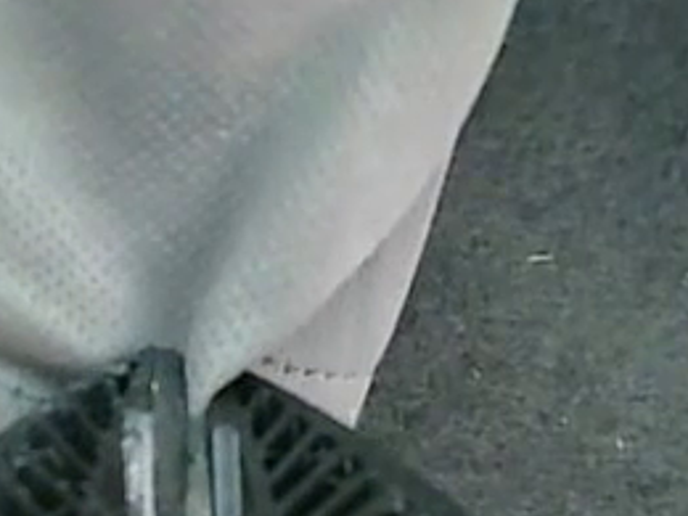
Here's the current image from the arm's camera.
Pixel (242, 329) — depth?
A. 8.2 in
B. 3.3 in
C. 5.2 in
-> C
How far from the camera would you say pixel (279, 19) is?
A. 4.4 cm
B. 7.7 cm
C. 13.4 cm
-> C
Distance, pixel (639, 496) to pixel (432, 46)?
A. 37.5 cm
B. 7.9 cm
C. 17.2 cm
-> B
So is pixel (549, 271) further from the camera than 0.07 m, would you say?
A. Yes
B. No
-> A
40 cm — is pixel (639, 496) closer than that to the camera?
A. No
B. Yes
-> B
